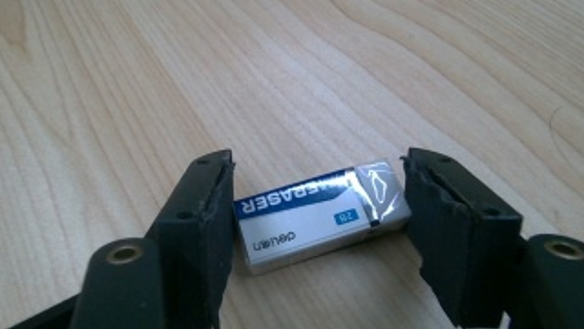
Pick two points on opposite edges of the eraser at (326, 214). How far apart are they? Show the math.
Physical size ≈ 3.7 cm
Edges: (241, 239), (403, 192)
Size in the image = √((403 - 241)² + (239 - 192)²) = 169 px
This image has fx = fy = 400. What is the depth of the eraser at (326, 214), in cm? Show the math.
Distance = focal length · physical size / size in the image = 400 · 3.7 / 169 = 8.8 cm
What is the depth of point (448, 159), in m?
0.09
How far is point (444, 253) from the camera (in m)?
0.07
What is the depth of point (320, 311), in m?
0.10
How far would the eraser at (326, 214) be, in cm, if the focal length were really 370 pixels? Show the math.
Distance = focal length · physical size / size in the image = 370 · 3.7 / 169 = 8.1 cm
